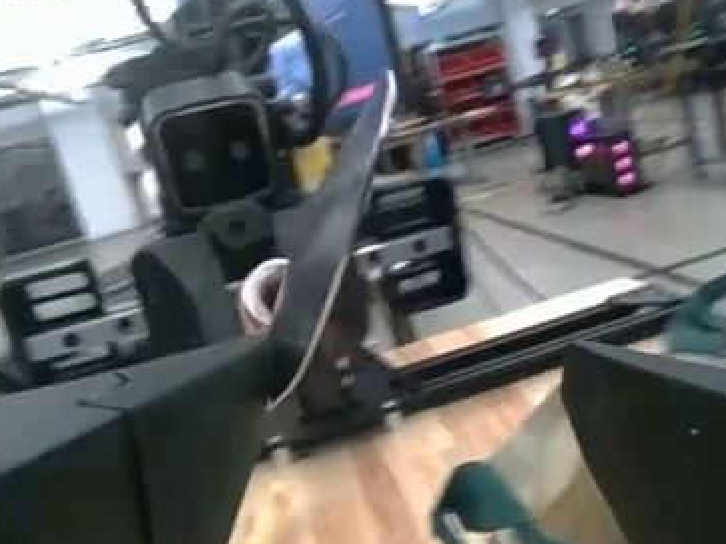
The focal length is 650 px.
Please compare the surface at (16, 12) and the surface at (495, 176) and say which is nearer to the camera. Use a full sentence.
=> Comparing the surface at (16, 12) and the surface at (495, 176), the smaller distance from the camera belongs to the surface at (16, 12).
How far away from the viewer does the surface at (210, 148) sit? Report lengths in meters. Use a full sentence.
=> Along the camera's viewing axis, the surface at (210, 148) is 0.24 meters out.
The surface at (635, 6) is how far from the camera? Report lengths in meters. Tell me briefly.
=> The surface at (635, 6) sits 4.43 meters from the camera.
